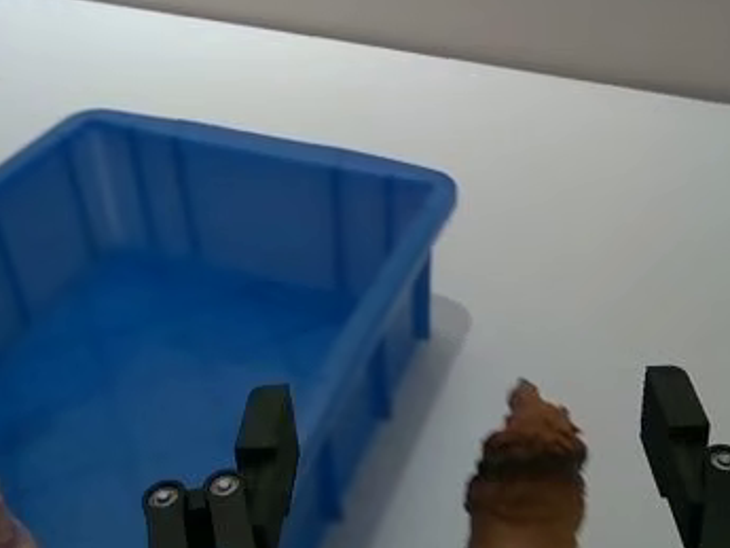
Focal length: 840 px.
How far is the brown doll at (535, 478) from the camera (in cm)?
23.0
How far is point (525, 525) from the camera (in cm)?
22.3
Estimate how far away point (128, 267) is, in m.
0.387
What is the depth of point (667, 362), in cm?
35.6
